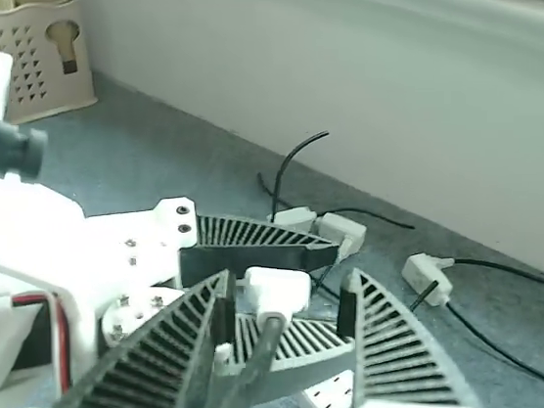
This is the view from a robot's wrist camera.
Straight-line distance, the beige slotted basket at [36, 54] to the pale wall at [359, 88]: 0.437 m.
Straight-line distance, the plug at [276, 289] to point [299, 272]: 0.016 m.
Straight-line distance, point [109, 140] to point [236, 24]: 0.225 m.
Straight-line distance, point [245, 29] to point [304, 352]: 0.513 m.
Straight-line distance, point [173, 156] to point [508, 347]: 0.428 m.
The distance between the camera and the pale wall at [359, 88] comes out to 0.529 m.
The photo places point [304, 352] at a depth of 0.148 m.
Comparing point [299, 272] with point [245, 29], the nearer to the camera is point [299, 272].
